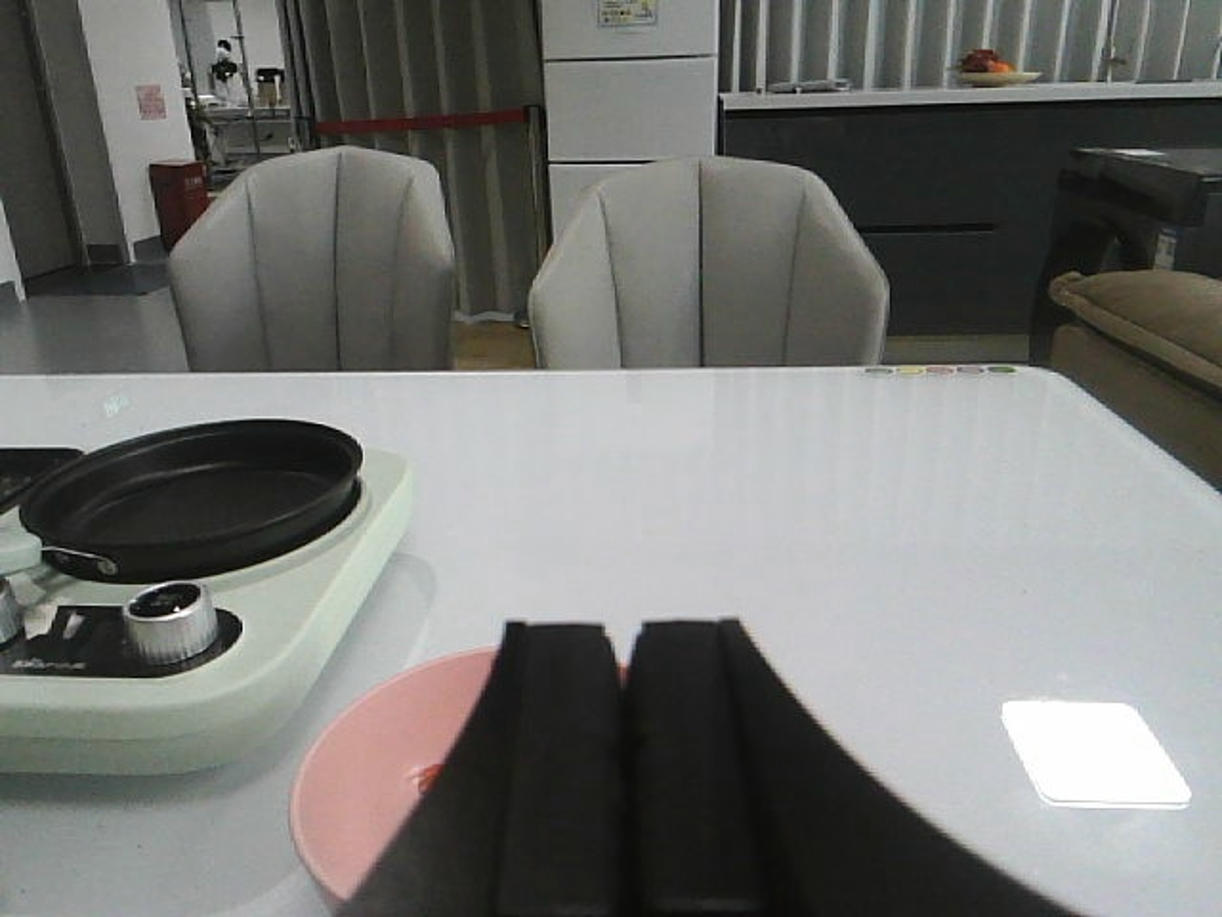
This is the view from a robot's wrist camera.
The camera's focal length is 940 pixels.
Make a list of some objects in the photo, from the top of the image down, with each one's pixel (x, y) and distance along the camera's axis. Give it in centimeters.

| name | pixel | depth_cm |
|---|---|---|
| beige chair | [333, 258] | 165.2 |
| beige chair | [707, 260] | 134.8 |
| brown cushion | [1173, 318] | 138.2 |
| black frying pan | [218, 497] | 52.4 |
| portable gas stove | [281, 619] | 39.8 |
| white square card | [1074, 753] | 39.9 |
| pink plate | [354, 788] | 33.1 |

